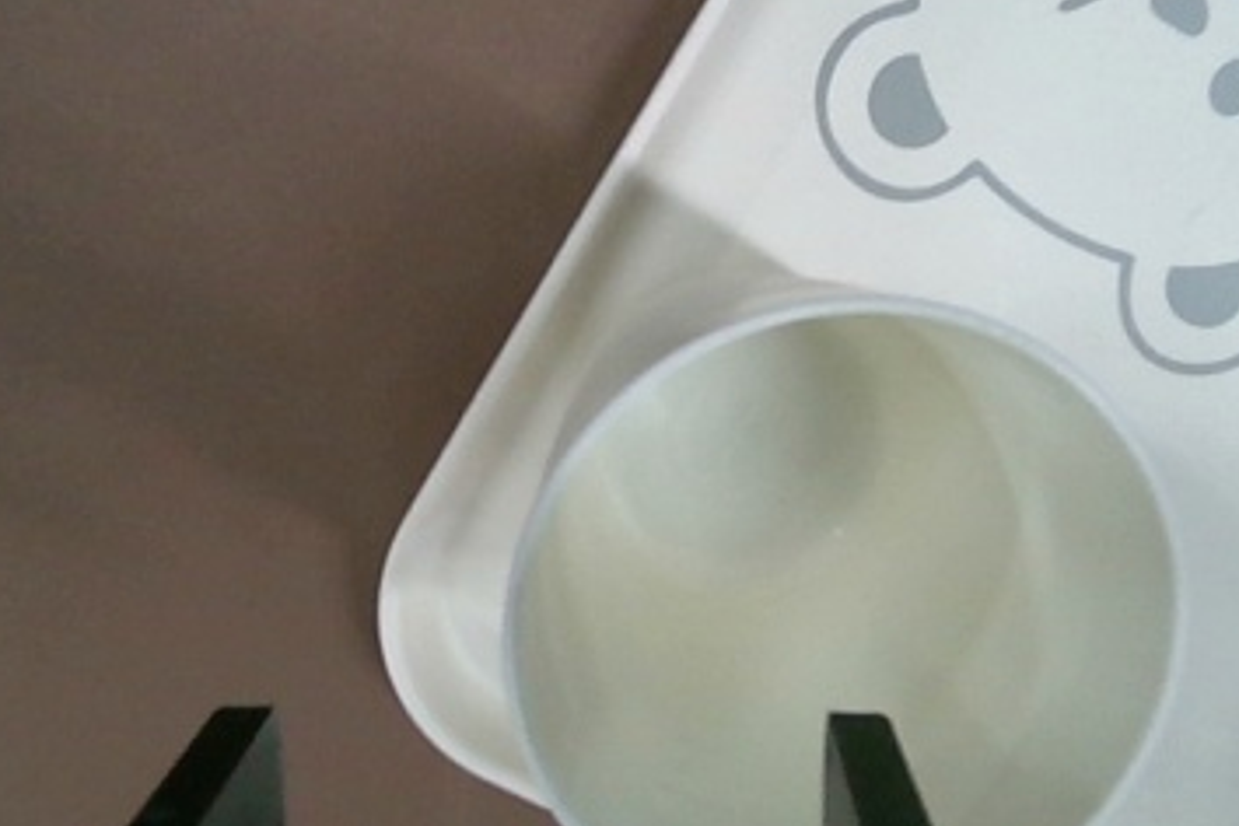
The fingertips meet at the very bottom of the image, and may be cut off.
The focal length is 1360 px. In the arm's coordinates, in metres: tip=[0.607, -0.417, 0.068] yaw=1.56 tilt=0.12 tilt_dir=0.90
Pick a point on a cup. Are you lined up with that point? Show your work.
Cup: pixel (852, 502)
Where the gripper would land: (549, 818)
Error right in the image: about 0.054 m
Error up in the image: about 0.017 m
Image right, in the arm's axes = (cos(yaw), sin(yaw)) = (cos(1.56), sin(1.56)) = (0.011, 1.000)
Image up, in the arm's axes = (-sin(yaw), cos(yaw)) = (-1.000, 0.011)
Move = error right * image right + error up * image up = 0.054 * (0.011, 1.000) + 0.017 * (-1.000, 0.011) = (-0.016, 0.054) m
Target = tip + move = (0.607, -0.417) + (-0.016, 0.054) = (0.591, -0.363) m
Distance to move = sqrt((-0.016)^2 + 0.054^2) = 0.056 m
Lined up (within 0.02 m)? 0.056 >= 0.02, so no
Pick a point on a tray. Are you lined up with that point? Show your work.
Tray: pixel (1170, 19)
Where the gripper would land: (549, 818)
Error right in the image: about 0.108 m
Error up in the image: about 0.096 m
Image right, in the arm's axes = (cos(yaw), sin(yaw)) = (cos(1.56), sin(1.56)) = (0.011, 1.000)
Image up, in the arm's axes = (-sin(yaw), cos(yaw)) = (-1.000, 0.011)
Move = error right * image right + error up * image up = 0.108 * (0.011, 1.000) + 0.096 * (-1.000, 0.011) = (-0.095, 0.109) m
Target = tip + move = (0.607, -0.417) + (-0.095, 0.109) = (0.512, -0.308) m
Distance to move = sqrt((-0.095)^2 + 0.109^2) = 0.145 m
Lined up (within 0.02 m)? 0.145 >= 0.02, so no
